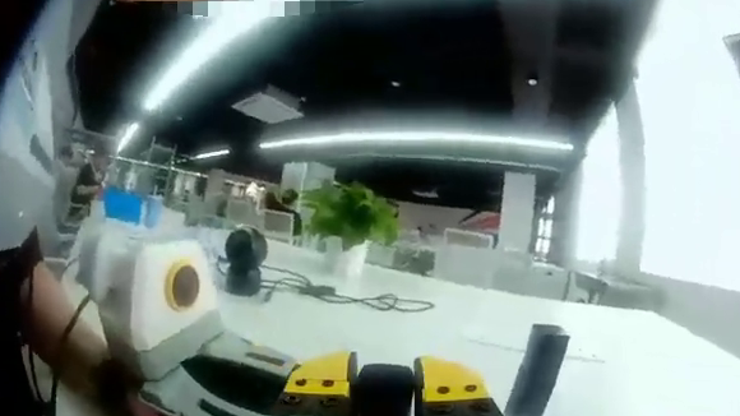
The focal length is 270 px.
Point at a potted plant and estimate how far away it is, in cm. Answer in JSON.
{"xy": [351, 217], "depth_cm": 84.4}
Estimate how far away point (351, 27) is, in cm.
199.2
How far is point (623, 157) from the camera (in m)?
1.920
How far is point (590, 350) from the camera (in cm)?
39.7
